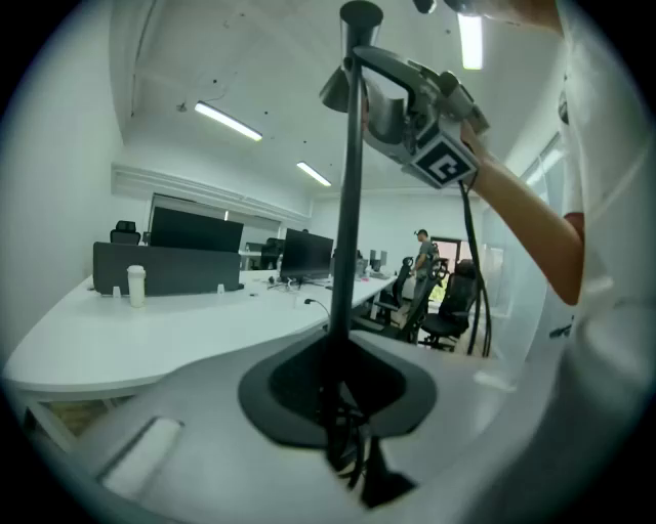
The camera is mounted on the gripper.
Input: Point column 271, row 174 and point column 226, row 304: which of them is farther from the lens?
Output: point column 271, row 174
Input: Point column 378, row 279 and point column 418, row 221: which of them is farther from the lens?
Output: point column 418, row 221
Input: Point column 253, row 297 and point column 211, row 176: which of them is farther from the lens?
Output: point column 211, row 176
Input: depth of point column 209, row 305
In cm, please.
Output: approx. 66 cm
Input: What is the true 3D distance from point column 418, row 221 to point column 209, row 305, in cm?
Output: approx. 453 cm
